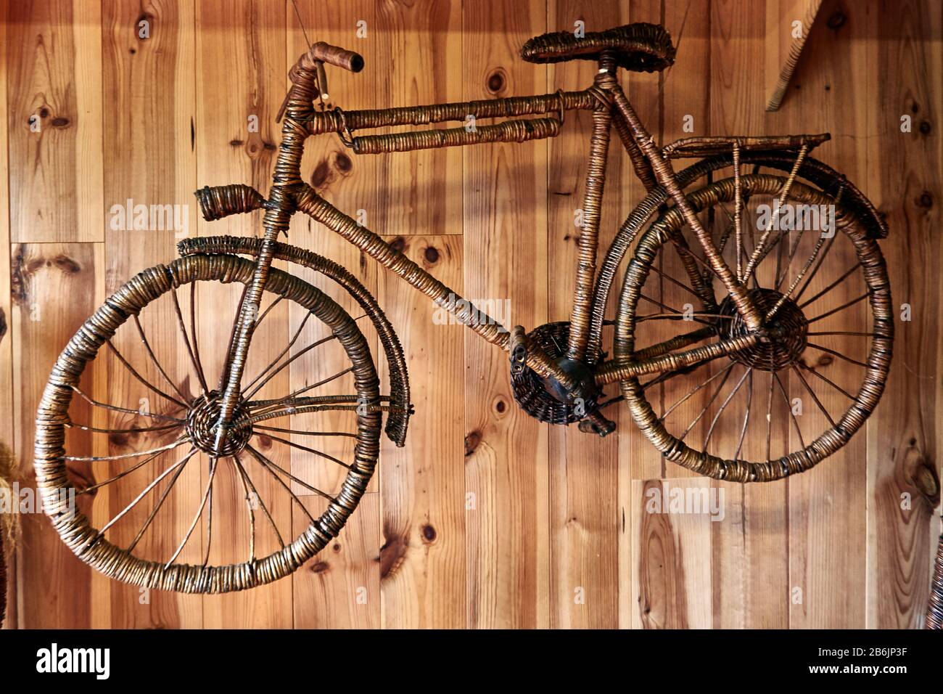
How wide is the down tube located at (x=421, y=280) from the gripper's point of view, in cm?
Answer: 2.1
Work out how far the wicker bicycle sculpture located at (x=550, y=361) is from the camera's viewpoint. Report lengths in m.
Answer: 0.826
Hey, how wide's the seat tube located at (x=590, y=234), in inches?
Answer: 0.7
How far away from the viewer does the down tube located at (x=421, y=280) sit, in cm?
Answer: 81.1
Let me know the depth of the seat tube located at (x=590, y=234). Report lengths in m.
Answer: 0.826
